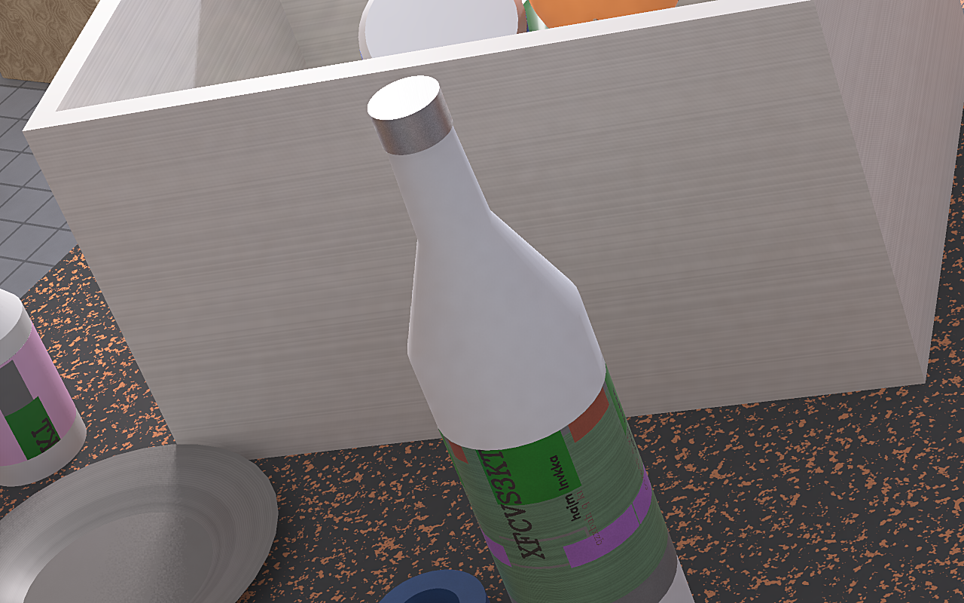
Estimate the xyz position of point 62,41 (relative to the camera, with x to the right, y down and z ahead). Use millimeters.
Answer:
(-492, -304, 3198)

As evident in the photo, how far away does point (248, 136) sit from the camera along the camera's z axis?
1308mm

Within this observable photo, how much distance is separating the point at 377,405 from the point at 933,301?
0.286m

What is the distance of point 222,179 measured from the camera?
1.328 metres

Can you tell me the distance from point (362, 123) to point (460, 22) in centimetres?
10.0

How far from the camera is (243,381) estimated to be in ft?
4.620

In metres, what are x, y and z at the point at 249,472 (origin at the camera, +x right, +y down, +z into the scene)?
(-0.120, 0.088, 1.406)

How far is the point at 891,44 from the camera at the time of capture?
133.6 centimetres

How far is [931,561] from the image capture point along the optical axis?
1212 millimetres

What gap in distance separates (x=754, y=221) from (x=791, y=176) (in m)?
0.032

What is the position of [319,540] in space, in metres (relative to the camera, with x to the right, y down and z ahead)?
(-0.081, 0.120, 1.367)

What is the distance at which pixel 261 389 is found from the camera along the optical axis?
140.9 cm

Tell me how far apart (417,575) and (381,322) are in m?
0.142

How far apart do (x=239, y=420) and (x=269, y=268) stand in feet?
0.350

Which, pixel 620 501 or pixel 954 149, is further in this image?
pixel 954 149

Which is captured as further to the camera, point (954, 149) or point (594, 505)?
point (954, 149)

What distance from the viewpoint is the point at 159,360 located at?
141.2 centimetres

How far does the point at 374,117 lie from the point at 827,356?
1.118 feet

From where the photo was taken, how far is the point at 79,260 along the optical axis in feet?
5.478

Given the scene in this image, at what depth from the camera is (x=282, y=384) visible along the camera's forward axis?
4.606 feet

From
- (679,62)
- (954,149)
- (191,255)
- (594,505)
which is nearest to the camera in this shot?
(594,505)

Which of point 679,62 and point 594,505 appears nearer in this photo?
point 594,505

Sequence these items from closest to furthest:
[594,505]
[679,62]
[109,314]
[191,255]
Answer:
[594,505]
[679,62]
[191,255]
[109,314]
